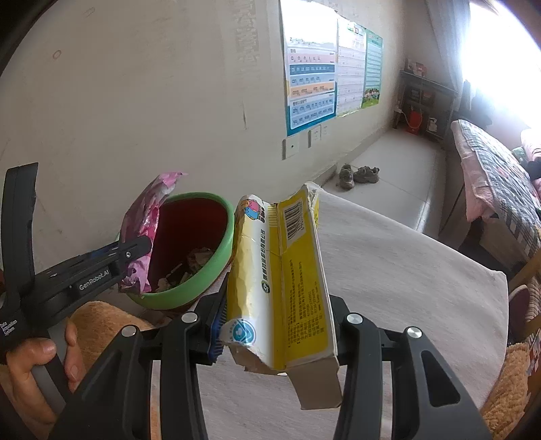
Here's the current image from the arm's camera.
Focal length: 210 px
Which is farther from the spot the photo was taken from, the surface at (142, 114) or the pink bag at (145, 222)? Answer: The surface at (142, 114)
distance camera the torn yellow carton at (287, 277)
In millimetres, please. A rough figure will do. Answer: About 98 millimeters
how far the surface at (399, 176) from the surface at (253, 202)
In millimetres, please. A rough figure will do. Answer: About 1439 millimeters
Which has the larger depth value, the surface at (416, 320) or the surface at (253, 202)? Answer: The surface at (416, 320)
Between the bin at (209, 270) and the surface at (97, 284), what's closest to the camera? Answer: The surface at (97, 284)
